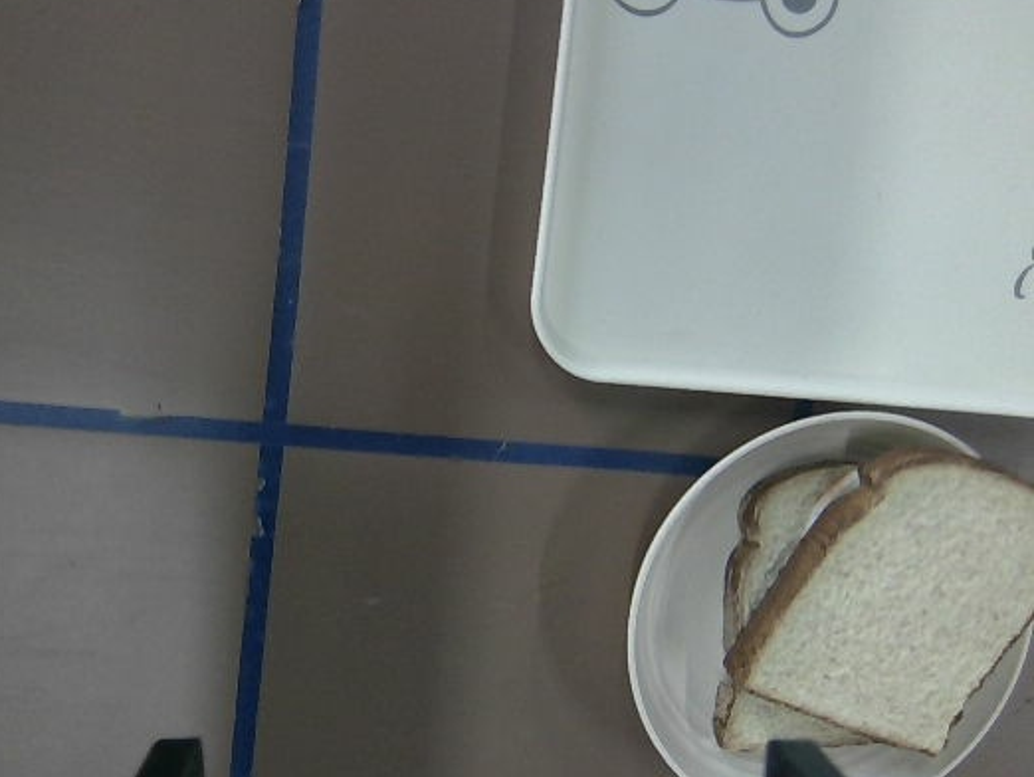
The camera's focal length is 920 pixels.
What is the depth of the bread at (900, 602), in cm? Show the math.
Physical size ≈ 12.6 cm
Edge pixels: (825, 718), (989, 468)
Size in the image = sqrt((989 - 825)^2 + (718 - 468)^2) = 299 px
Depth = focal length * physical size / size in the image = 920 * 12.6 / 299 = 38.8 cm
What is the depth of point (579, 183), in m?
0.371
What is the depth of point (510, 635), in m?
0.404
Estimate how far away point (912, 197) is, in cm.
39.1
